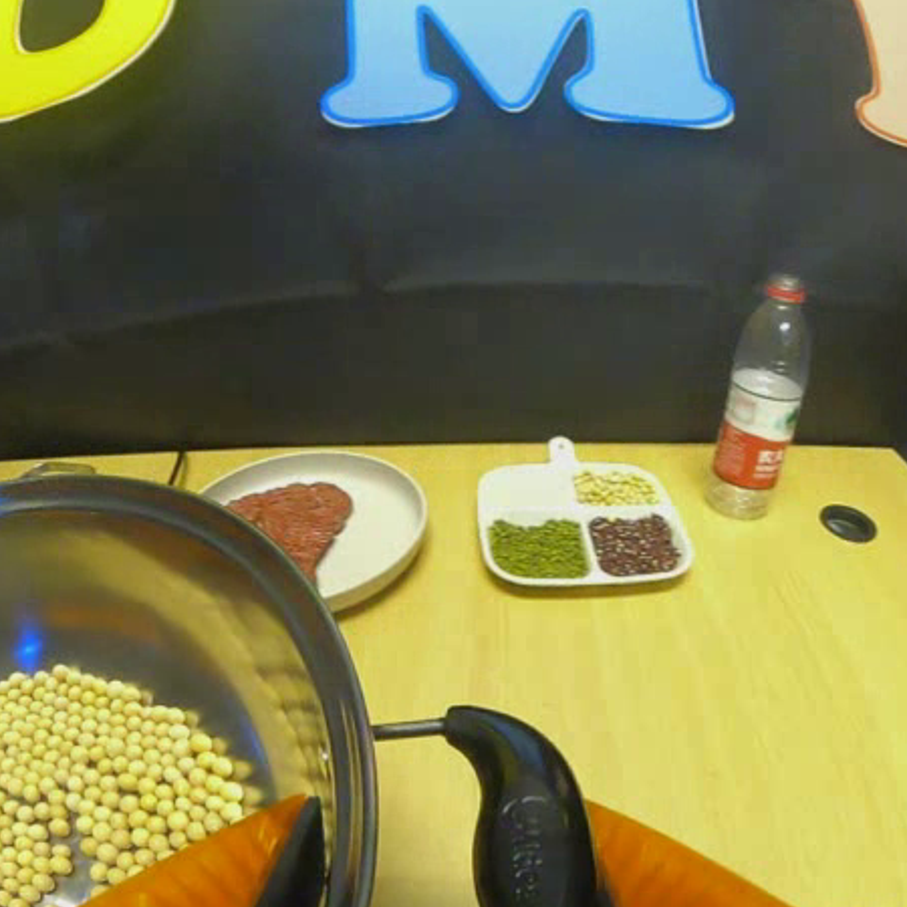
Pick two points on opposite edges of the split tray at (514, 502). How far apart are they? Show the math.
Physical span ≈ 16.4 cm
Opposite edges: (476, 512), (678, 512)
Apparent span = 678 − 476 = 202 px
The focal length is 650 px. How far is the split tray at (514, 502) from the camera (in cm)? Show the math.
Distance from the camera = focal length × physical span ÷ apparent span = 650 × 16.4 ÷ 202 = 52.8 cm
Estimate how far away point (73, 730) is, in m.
0.189
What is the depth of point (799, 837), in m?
0.260
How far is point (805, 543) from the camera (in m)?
0.463
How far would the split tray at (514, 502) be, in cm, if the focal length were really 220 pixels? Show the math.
Distance from the camera = focal length × physical span ÷ apparent span = 220 × 16.4 ÷ 202 = 17.9 cm
